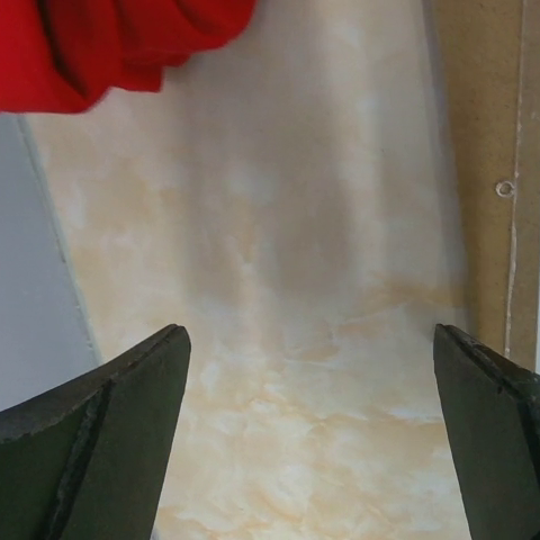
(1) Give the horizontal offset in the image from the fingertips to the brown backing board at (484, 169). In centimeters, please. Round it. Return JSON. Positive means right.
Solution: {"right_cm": 5}
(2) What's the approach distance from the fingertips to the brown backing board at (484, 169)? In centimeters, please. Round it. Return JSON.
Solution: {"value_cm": 2}
